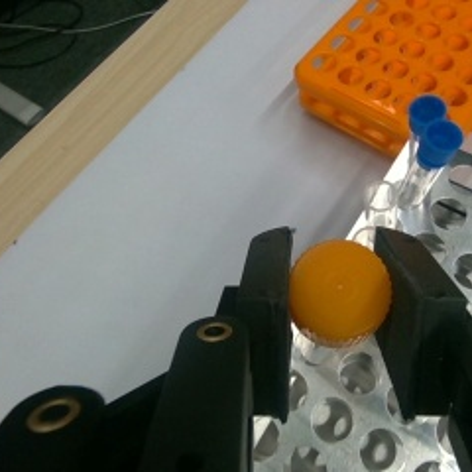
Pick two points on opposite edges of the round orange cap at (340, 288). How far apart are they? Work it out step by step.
Physical span: about 2.2 cm
Edges: (340, 240), (340, 343)
Apparent span = 343 - 240 = 103 px
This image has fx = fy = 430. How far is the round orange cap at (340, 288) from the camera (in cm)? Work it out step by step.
Depth = focal length * physical span / apparent span = 430 * 2.2 / 103 = 9.2 cm
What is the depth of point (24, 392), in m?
0.27
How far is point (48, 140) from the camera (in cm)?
38.8
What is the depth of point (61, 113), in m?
0.40
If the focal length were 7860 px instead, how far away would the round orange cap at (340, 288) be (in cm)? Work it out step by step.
Depth = focal length * physical span / apparent span = 7860 * 2.2 / 103 = 167.9 cm
